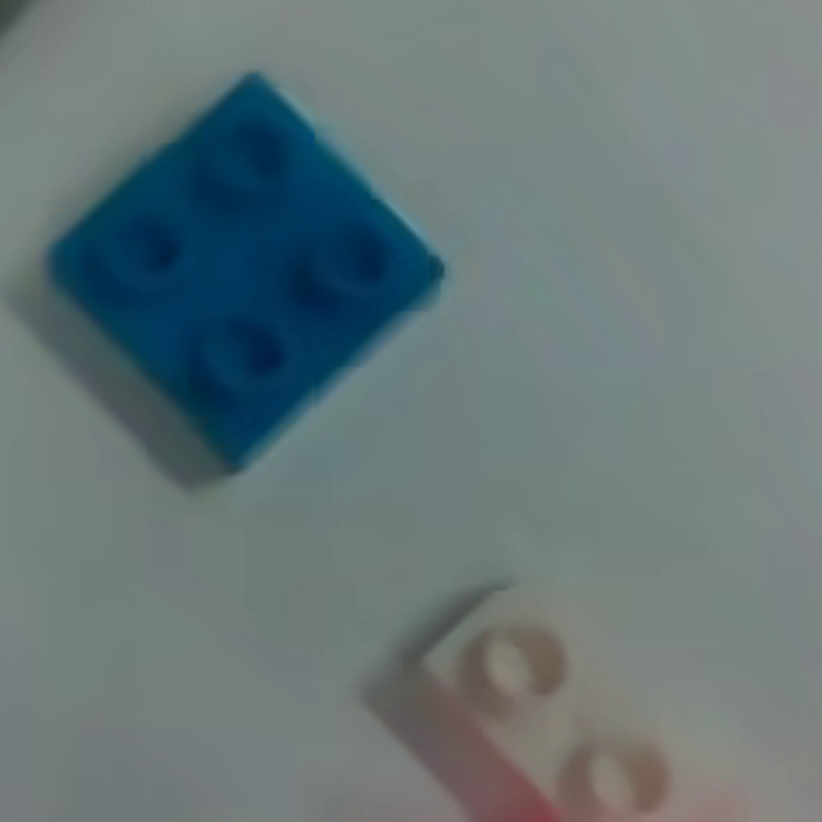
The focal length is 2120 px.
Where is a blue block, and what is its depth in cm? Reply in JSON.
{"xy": [246, 271], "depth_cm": 22.8}
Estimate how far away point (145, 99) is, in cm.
24.1
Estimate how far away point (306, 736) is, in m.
0.229
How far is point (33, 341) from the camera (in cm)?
23.5
